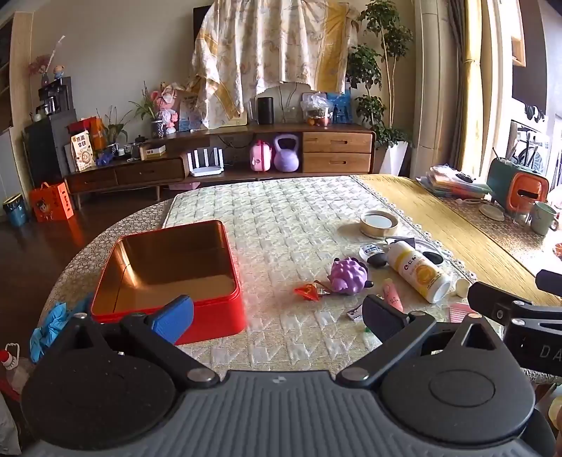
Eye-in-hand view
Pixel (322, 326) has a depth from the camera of 30.0 centimeters.
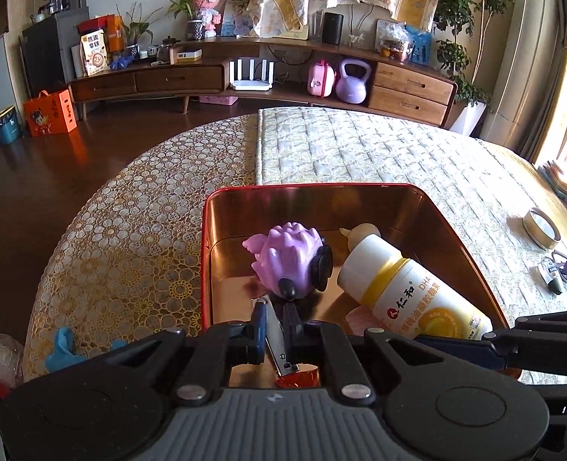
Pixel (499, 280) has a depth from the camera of 23.7 centimeters.
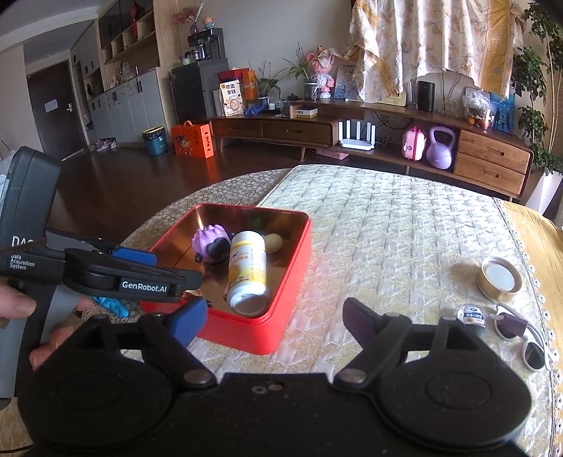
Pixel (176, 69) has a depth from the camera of 198.3 centimeters.
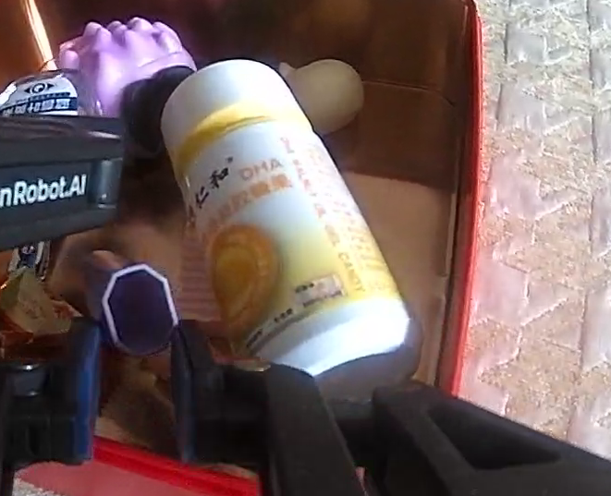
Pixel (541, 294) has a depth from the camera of 22.9 centimeters.
